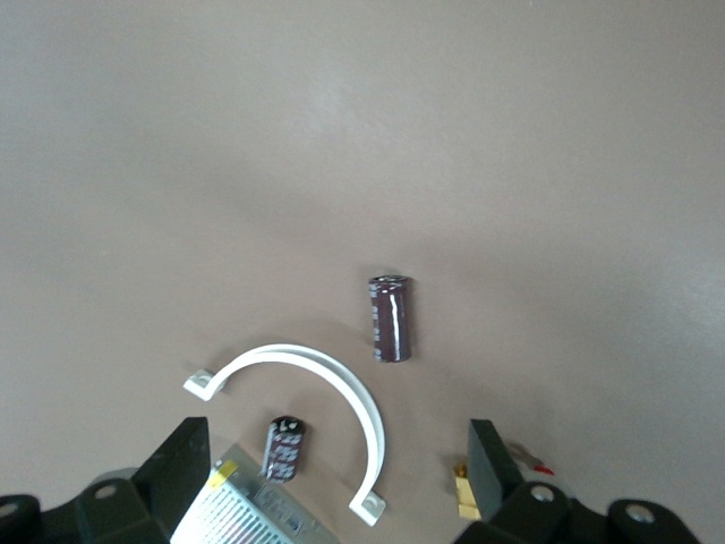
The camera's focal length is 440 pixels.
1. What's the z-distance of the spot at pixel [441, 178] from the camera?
32cm
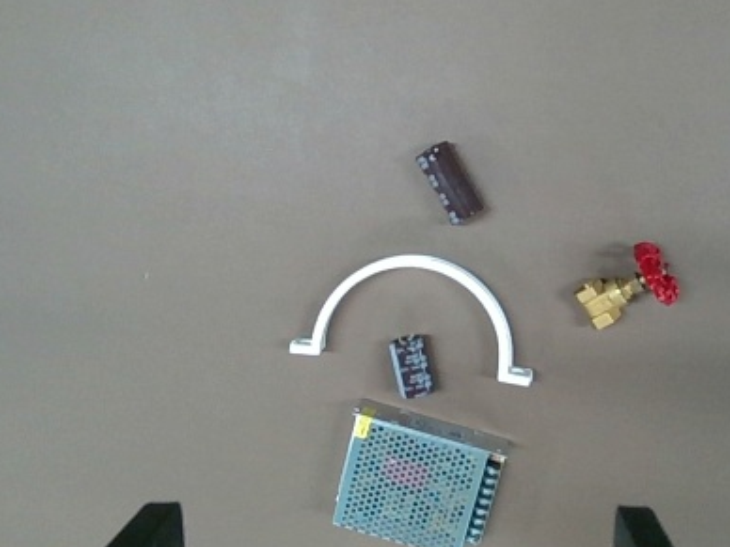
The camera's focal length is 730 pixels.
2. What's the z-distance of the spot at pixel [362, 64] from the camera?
59cm
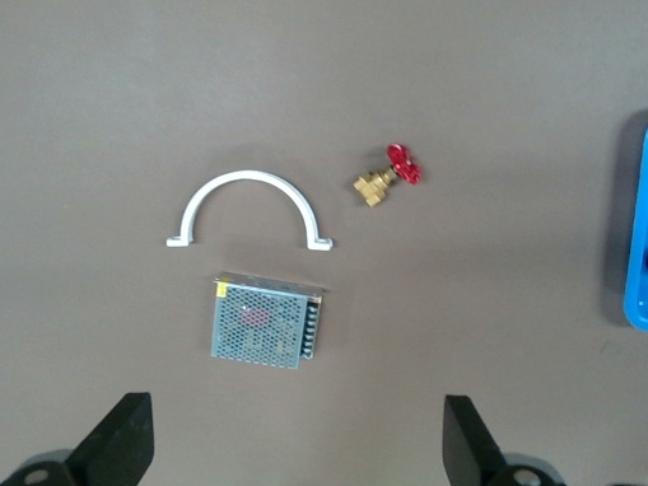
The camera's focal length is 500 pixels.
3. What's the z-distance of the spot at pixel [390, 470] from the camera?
68cm
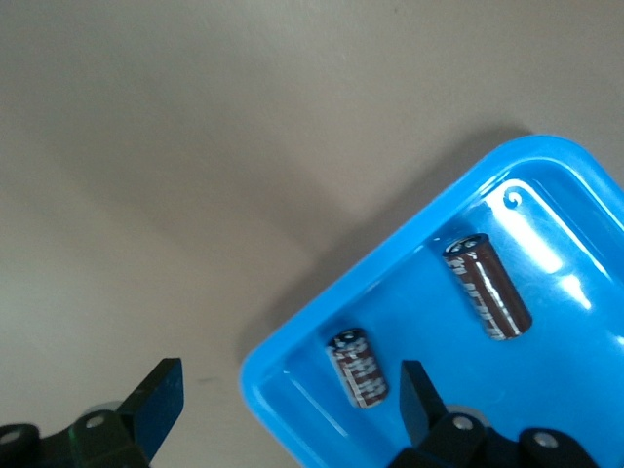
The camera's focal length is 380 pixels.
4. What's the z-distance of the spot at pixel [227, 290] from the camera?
28cm
